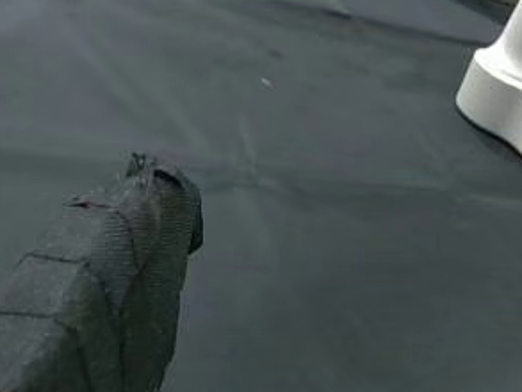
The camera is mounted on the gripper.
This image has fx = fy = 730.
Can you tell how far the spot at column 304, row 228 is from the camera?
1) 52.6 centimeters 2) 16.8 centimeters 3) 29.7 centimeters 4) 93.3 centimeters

3

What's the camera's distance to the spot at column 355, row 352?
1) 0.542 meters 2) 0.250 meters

2

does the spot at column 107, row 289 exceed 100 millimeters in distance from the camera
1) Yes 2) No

2

